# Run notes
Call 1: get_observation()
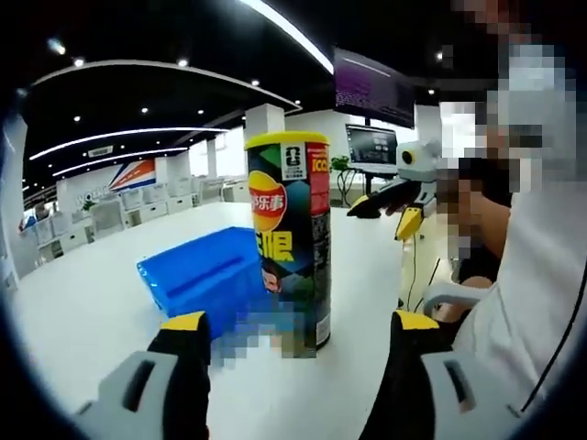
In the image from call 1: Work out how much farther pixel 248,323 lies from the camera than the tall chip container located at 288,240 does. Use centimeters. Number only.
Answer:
8.3
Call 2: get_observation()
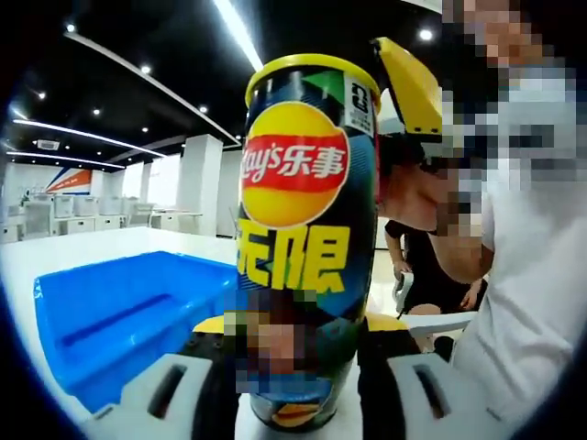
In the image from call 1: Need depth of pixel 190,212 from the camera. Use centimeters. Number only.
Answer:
103.3
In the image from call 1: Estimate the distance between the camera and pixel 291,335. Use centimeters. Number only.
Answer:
17.2
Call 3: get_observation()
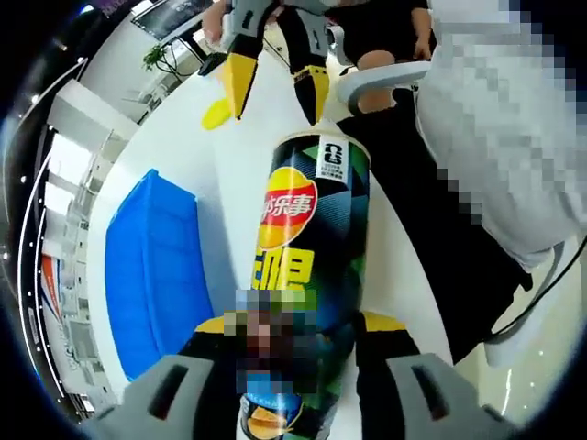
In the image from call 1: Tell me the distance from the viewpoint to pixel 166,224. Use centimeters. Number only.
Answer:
76.7
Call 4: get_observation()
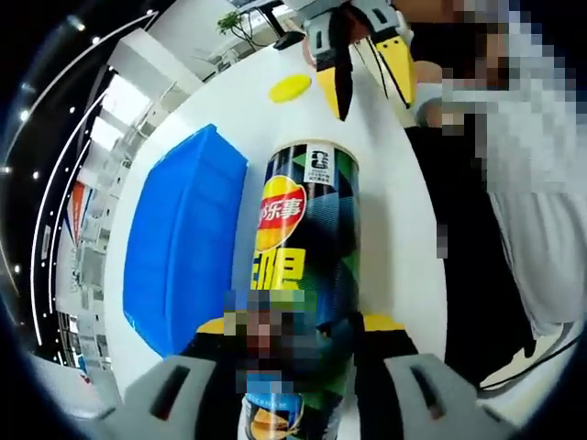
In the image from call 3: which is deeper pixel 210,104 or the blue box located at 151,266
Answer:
pixel 210,104
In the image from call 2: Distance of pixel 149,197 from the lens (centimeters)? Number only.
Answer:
451.2
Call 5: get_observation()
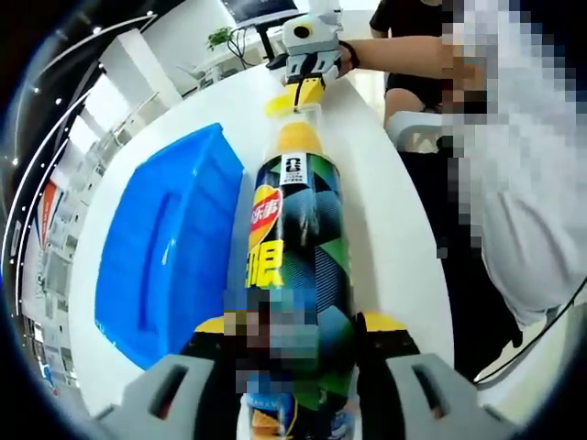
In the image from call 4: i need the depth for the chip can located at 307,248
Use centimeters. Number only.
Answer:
8.7
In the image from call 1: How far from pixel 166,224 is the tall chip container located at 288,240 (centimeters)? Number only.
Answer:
89.1
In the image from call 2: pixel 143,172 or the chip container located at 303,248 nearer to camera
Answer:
chip container located at 303,248
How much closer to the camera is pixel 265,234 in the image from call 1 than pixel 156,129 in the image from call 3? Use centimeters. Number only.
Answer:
22.7
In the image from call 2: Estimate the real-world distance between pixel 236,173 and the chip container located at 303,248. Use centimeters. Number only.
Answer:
533.1
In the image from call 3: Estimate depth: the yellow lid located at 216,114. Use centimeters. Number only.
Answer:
25.6
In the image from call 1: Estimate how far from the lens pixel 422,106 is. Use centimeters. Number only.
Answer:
315.8
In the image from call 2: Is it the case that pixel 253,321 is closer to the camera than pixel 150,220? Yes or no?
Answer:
Yes
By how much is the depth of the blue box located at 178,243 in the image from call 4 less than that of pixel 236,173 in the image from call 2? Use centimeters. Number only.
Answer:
479.3
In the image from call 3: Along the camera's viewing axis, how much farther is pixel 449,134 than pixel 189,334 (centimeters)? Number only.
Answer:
2.9
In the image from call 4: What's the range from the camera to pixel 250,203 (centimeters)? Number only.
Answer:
20.6
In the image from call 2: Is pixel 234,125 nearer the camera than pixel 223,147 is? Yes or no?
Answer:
Yes
